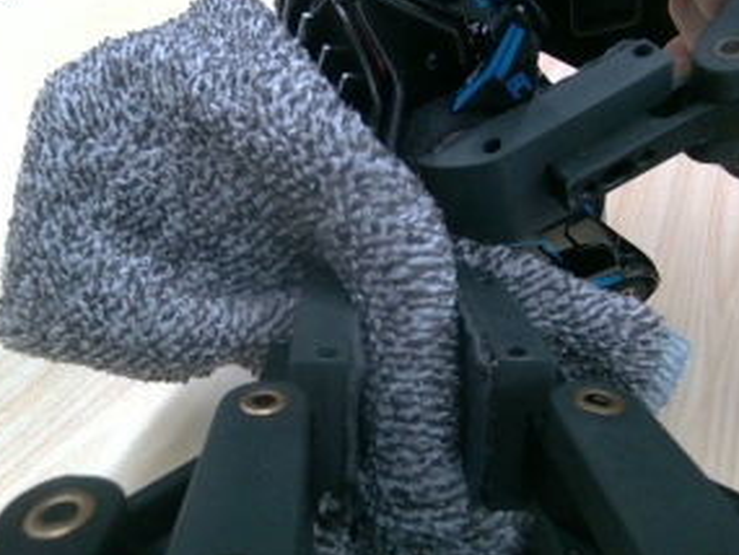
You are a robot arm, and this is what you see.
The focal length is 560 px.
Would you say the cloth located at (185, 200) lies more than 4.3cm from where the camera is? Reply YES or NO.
YES
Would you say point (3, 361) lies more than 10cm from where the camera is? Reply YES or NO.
YES
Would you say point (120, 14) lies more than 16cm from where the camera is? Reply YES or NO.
YES
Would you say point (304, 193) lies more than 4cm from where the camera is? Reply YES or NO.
YES
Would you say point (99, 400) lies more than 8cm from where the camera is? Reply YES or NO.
YES
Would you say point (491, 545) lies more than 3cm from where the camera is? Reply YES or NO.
YES
